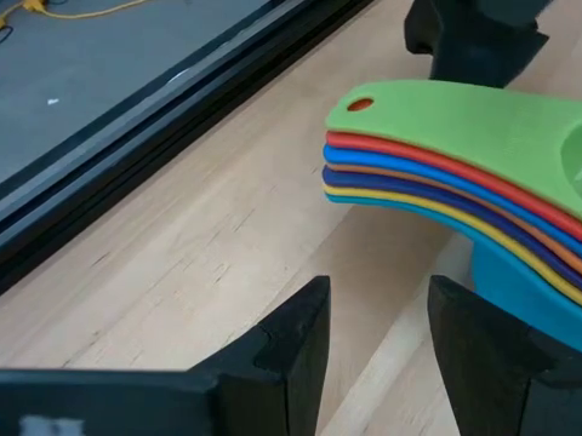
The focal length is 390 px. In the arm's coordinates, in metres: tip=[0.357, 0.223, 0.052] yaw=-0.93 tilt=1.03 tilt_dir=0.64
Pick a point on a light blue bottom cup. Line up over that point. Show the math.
Light blue bottom cup: at (557, 308)
Where the gripper would land: (369, 358)
Gap right in the image ~ 0.049 m
Gap up in the image ~ -0.004 m
Image right, in the arm's axes = (cos(yaw), sin(yaw)) = (cos(-0.93), sin(-0.93)) = (0.598, -0.802)
Image up, in the arm's axes = (-sin(yaw), cos(yaw)) = (0.802, 0.598)
Move = gap right * image right + gap up * image up = 0.049 * (0.598, -0.802) + (-0.004) * (0.802, 0.598) = (0.026, -0.042) m
Target = tip + move = (0.357, 0.223) + (0.026, -0.042) = (0.383, 0.181) m
Distance to move = sqrt(0.026**2 + (-0.042)**2) = 0.049 m
Lined up already (within 0.02 m)? 0.049 >= 0.02, so no
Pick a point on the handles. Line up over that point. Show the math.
Handles: at (399, 144)
Where the gripper would land: (369, 358)
Gap right in the image ~ 0.009 m
Gap up in the image ~ 0.047 m
Image right, in the arm's axes = (cos(yaw), sin(yaw)) = (cos(-0.93), sin(-0.93)) = (0.598, -0.802)
Image up, in the arm's axes = (-sin(yaw), cos(yaw)) = (0.802, 0.598)
Move = gap right * image right + gap up * image up = 0.009 * (0.598, -0.802) + 0.047 * (0.802, 0.598) = (0.043, 0.021) m
Target = tip + move = (0.357, 0.223) + (0.043, 0.021) = (0.400, 0.244) m
Distance to move = sqrt(0.043**2 + 0.021**2) = 0.048 m
Lined up already (within 0.02 m)? 0.048 >= 0.02, so no
